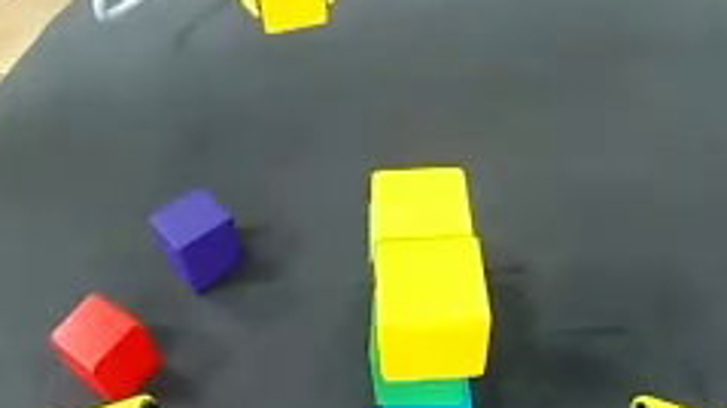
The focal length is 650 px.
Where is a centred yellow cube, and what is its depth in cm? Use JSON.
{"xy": [436, 312], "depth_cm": 16.7}
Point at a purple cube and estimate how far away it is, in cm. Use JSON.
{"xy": [199, 235], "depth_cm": 27.3}
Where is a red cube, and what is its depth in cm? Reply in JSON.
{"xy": [104, 342], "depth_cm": 22.9}
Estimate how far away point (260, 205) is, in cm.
33.0
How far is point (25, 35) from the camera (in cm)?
217.1
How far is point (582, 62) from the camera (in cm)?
42.8
